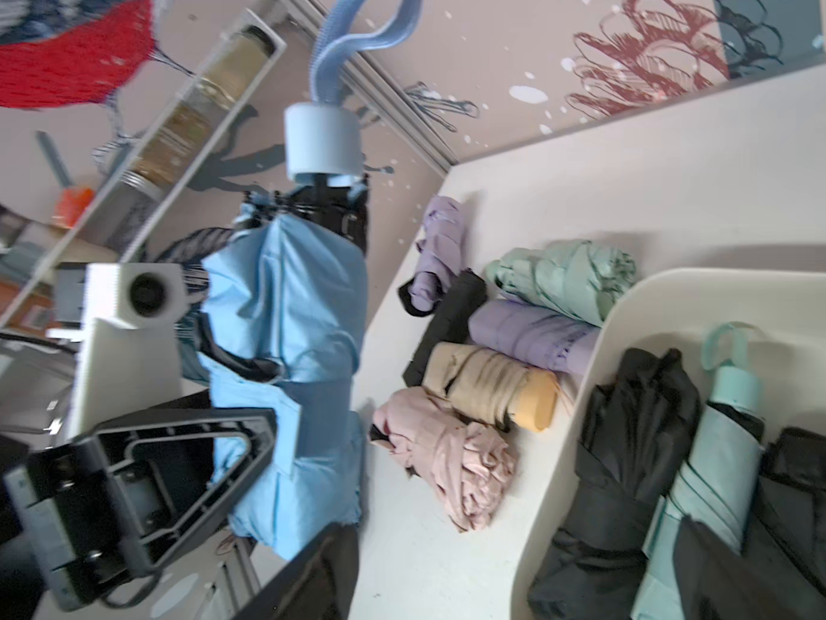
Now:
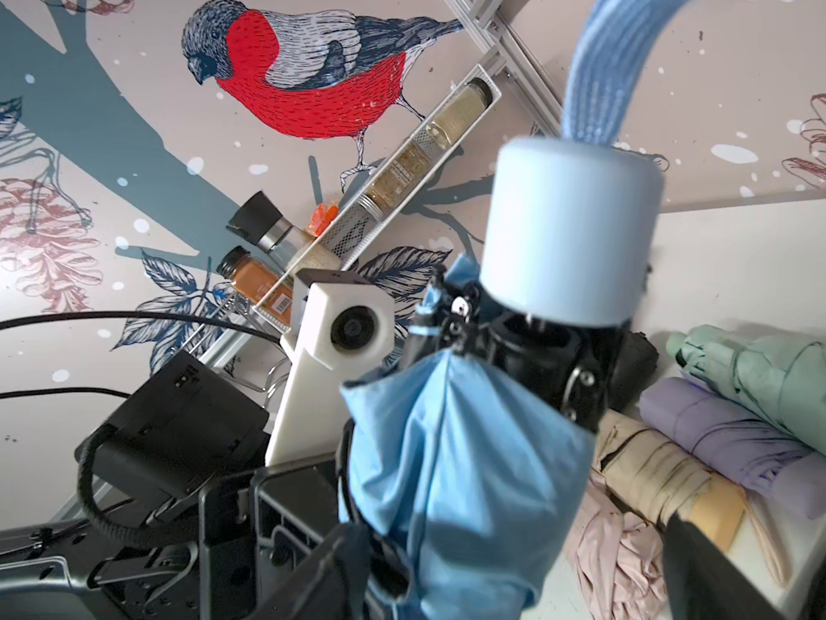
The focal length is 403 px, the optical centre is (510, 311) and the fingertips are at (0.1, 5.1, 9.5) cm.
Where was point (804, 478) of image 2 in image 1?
[586, 347]
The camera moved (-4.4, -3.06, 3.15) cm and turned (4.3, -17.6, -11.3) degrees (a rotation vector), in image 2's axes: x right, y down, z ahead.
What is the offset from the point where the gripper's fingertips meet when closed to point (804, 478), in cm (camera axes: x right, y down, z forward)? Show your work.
Same point in image 1: (586, 347)
Lens distortion: small
Without the rotation = (586, 347) rotated by (-4.3, 17.6, 11.3) degrees = (714, 413)
Disparity in x = 714 − 804 = -90 px
Pixels from centre = 714 − 510 = 204 px
Depth = (focal length × move right − pixels from centre × move ahead) / disparity = (403 × (-4.4) − 204 × 3.15) / (-90) = (-1773.2 − 642.6) / (-90) = -2415.8 / (-90) = 26.8 cm
Right of the camera ≈ 19.6 cm
Down from the camera ≈ 10.4 cm
Offset = (right, down, depth) − fingertips = (19.6, 10.4, 26.8) − (0.1, 5.1, 9.5) = (19.5, 5.3, 17.3) cm
Between the fingers? no
